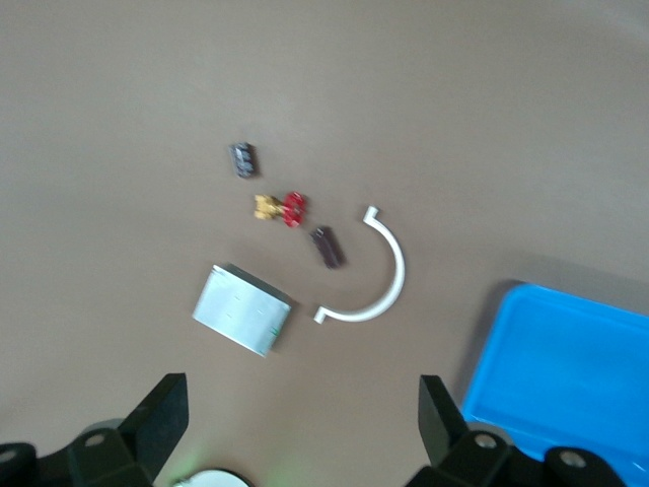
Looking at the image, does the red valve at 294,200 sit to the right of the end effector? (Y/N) N.
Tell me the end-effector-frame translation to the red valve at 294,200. Left: 1.5 in, up: 3.7 in, forward: 16.4 in.
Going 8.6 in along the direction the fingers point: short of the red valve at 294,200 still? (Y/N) Y.
